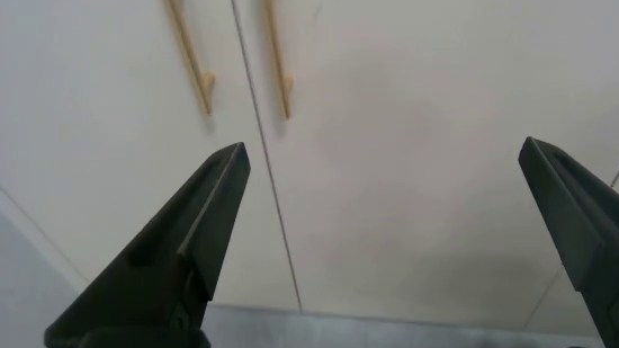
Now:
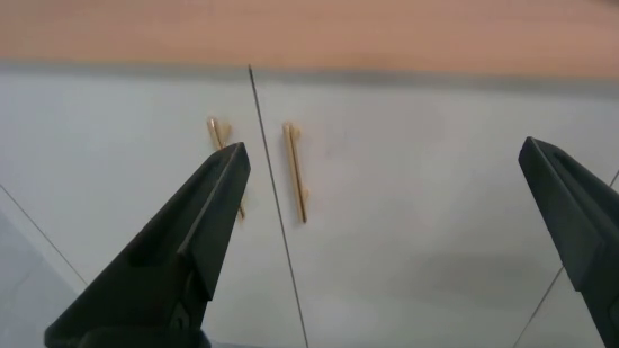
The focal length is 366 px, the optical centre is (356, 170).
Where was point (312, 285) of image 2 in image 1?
[303, 231]
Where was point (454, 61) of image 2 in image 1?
out of view
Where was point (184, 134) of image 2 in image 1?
out of view
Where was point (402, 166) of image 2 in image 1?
[417, 30]
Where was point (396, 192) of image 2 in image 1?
[408, 76]
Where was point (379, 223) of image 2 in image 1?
[386, 130]
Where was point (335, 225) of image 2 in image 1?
[330, 136]
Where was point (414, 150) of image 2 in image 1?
[434, 0]
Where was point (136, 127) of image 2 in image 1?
out of view
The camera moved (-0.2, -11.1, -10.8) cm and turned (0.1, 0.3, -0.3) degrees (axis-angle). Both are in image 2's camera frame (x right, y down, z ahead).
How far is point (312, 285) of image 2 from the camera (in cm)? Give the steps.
Match in image 1: (303, 231)
Lens distortion: small
With the camera's turn undone = (303, 231) rotated by (-0.1, -0.3, 0.3) degrees = (301, 231)
Disparity in y = 231 − 285 = -54 px
Pixels from centre = 231 − 170 = 61 px
Depth = (focal length × move down − pixels from centre × move ahead) / disparity = (366 × (-11.1) − 61 × (-10.8)) / (-54) = (-4062.6 − (-658.8)) / (-54) = -3403.8 / (-54) = 63.0 cm
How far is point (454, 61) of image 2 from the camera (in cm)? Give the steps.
Match in image 1: out of view, so can't triangulate
Depth ≈ 31.2 cm
